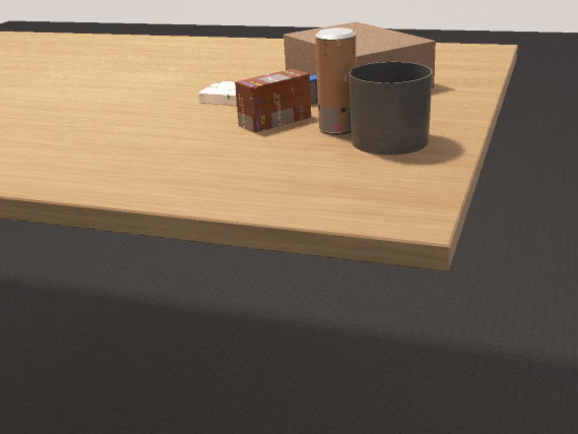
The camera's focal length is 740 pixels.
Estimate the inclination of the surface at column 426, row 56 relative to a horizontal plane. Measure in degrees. 90
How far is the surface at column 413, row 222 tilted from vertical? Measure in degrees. 90
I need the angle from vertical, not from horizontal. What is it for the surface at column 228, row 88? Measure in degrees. 90
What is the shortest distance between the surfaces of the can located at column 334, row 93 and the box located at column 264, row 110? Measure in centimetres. 4.3
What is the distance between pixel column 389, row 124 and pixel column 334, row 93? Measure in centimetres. 10.6
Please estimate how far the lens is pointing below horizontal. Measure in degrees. 25
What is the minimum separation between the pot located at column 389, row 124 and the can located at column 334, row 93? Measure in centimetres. 0.9
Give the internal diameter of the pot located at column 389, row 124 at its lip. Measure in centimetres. 10.1
